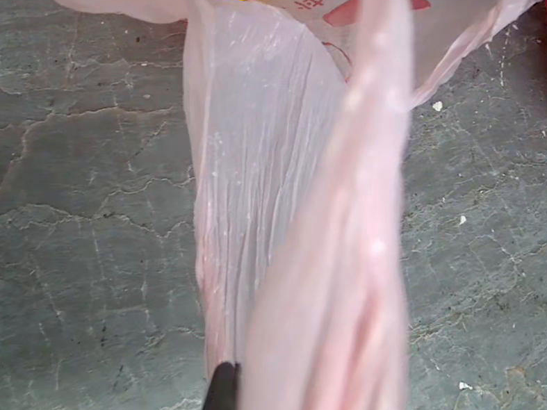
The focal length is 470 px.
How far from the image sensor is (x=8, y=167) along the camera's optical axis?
243 mm

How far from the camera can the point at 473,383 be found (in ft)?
1.00

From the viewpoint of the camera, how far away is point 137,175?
0.26 m

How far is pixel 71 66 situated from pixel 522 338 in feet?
1.04

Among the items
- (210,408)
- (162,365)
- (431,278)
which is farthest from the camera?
(431,278)

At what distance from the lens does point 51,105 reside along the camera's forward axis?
252 millimetres

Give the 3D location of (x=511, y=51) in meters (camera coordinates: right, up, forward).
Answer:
(0.175, 0.108, 0.345)

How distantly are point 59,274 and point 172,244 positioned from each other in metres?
0.06

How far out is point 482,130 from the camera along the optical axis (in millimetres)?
329

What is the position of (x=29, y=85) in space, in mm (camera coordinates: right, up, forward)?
(-138, 63, 250)

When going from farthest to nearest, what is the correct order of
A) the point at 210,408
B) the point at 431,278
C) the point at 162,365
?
the point at 431,278 → the point at 162,365 → the point at 210,408

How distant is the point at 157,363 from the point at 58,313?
0.06 meters

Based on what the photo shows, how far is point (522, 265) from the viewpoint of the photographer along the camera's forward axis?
0.32 metres

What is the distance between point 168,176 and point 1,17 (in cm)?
13.0

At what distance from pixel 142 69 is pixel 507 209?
25.3 cm

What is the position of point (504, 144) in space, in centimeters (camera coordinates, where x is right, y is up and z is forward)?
(16.0, 4.2, 33.3)

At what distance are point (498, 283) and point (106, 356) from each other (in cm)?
24.0

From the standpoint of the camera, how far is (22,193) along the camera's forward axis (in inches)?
9.62

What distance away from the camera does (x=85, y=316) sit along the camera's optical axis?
24.8cm

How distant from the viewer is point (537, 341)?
1.052 ft

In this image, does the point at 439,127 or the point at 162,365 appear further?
the point at 439,127

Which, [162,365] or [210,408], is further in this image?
[162,365]
